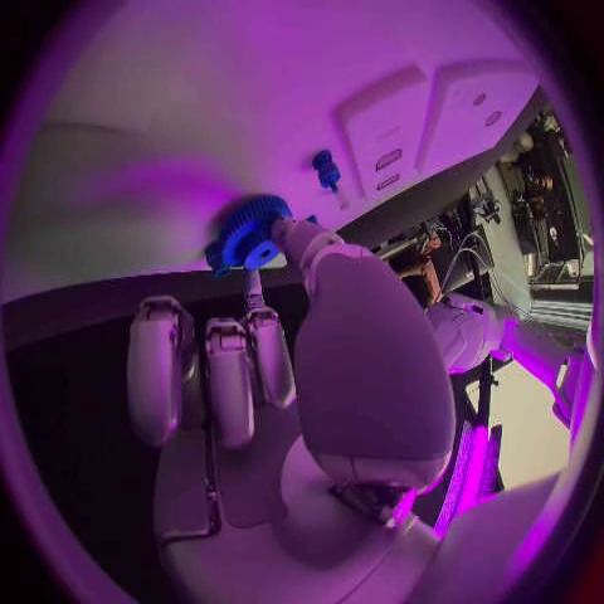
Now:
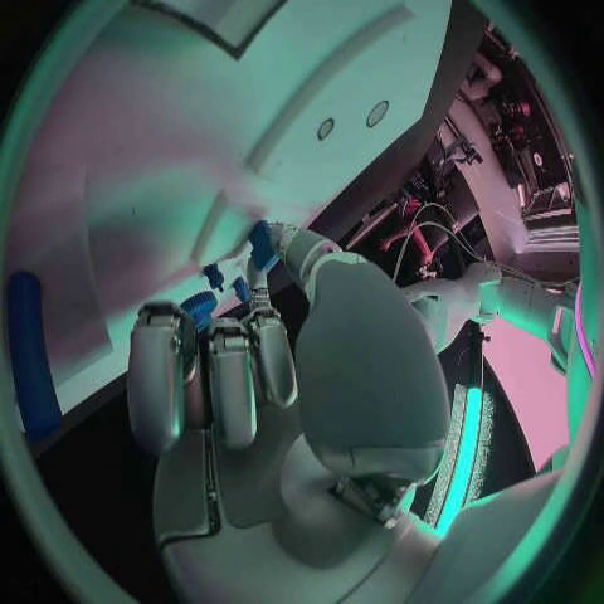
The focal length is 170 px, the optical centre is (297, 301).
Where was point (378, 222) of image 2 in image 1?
[395, 252]
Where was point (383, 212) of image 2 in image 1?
[401, 243]
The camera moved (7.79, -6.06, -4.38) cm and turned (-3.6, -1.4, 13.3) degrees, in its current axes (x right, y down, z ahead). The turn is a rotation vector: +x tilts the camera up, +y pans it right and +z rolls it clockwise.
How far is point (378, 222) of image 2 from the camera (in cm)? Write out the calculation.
Match in image 1: (395, 252)
Lens distortion: too large to triangulate
Estimated depth ≈ 126.9 cm
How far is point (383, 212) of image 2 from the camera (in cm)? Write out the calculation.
Match in image 1: (401, 243)
Lens distortion: too large to triangulate
Estimated depth ≈ 121.9 cm
